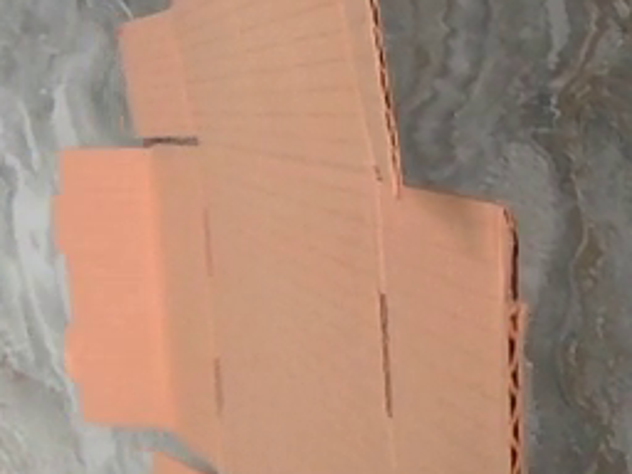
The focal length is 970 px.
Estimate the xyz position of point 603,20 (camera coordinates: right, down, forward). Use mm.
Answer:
(145, -110, 474)

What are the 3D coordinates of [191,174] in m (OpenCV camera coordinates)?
(-0.036, -0.019, 0.298)

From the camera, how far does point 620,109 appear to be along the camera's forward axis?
1.509ft

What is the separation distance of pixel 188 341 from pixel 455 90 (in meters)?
0.191

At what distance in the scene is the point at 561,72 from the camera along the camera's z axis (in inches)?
18.14

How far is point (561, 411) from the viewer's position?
409mm

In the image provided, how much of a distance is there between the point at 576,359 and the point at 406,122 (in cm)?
13.2

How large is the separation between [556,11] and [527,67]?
39 millimetres

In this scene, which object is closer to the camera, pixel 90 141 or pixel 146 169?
pixel 146 169

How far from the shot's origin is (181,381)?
1.117 ft

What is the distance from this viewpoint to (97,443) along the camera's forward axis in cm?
37.9

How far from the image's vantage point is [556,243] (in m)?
0.433

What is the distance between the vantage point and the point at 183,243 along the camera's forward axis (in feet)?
1.043

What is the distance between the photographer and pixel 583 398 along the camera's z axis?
412mm

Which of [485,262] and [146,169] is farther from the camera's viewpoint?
[146,169]

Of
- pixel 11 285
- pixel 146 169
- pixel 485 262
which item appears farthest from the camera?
pixel 11 285

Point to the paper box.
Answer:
(280, 304)

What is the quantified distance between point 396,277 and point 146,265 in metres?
0.214
